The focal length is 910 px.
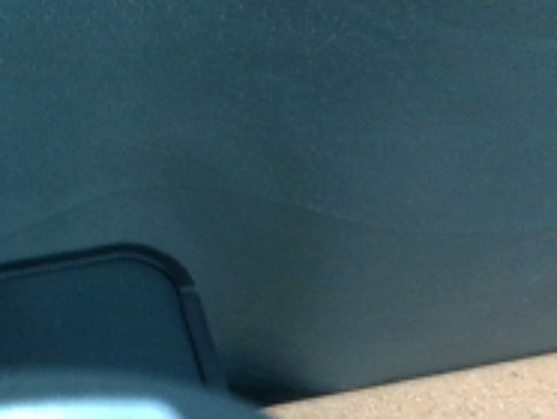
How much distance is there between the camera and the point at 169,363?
225 millimetres

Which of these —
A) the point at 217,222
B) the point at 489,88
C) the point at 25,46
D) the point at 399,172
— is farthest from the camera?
the point at 217,222

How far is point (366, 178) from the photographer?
39.3cm

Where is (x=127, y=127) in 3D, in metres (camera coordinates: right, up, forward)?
(-0.060, 0.033, 0.360)

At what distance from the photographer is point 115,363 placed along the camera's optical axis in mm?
223

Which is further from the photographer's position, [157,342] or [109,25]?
[109,25]

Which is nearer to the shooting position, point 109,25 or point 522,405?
point 109,25

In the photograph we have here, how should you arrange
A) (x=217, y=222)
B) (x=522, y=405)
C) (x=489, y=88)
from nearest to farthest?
(x=489, y=88), (x=217, y=222), (x=522, y=405)

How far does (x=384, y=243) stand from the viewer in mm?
436

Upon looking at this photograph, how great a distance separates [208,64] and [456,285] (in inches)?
8.13

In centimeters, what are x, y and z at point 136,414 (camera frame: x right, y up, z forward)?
(-1.3, -1.9, 8.5)

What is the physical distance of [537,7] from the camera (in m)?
0.315

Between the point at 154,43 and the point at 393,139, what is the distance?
0.105 m

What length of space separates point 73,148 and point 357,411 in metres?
0.289

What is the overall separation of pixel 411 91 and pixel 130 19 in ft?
0.355

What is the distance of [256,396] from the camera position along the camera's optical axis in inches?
22.72

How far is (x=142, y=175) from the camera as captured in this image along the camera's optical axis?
0.388 metres

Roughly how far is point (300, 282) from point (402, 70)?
6.39 inches

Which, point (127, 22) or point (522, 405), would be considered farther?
point (522, 405)

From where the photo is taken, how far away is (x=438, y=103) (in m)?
0.352

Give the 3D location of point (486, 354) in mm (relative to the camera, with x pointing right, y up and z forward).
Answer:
(130, -91, 583)

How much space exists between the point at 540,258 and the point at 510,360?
15.6cm

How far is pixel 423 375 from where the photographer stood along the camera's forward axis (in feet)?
1.928
